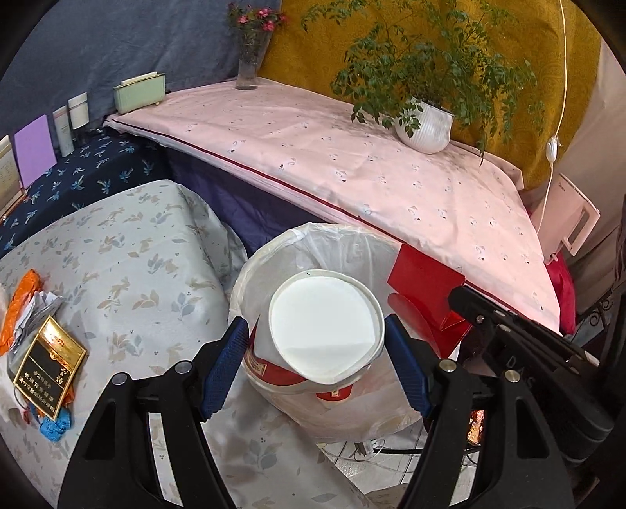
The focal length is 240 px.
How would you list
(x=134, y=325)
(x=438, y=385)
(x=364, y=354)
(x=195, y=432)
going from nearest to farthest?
(x=195, y=432), (x=438, y=385), (x=364, y=354), (x=134, y=325)

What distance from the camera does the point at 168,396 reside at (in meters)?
0.054

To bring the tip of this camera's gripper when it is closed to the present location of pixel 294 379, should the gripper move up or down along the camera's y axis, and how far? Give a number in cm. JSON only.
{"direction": "down", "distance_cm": 1.8}

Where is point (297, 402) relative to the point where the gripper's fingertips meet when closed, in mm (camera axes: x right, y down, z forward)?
(-13, 83, 34)

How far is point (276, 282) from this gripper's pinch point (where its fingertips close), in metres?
0.182

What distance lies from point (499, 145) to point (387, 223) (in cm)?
71.1

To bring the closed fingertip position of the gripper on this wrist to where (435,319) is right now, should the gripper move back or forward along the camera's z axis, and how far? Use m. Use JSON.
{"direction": "forward", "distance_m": 0.044}

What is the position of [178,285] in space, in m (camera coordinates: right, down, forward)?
(-0.145, 0.034, 0.226)

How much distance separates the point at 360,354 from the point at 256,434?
132 millimetres

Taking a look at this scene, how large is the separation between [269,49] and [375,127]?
0.688 m

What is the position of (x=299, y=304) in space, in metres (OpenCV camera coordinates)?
(-0.006, 0.021, 0.100)

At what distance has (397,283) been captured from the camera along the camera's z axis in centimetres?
21.9

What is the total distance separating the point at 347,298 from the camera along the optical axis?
0.104 metres

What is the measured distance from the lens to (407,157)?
20.03 inches

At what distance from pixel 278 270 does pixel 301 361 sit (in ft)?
0.724

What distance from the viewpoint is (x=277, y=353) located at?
0.087 metres

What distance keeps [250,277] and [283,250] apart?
6.3 centimetres

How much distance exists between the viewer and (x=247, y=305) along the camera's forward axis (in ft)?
0.763

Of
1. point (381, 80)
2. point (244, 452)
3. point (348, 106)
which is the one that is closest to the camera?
point (244, 452)

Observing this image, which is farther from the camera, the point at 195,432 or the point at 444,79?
the point at 444,79

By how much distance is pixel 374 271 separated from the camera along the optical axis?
0.348m

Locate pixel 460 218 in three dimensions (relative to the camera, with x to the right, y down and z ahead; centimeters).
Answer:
(25.6, -6.2, 36.3)

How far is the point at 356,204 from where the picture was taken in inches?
12.45

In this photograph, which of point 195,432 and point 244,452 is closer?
point 195,432

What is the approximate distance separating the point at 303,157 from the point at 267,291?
0.225 metres

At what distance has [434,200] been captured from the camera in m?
0.387
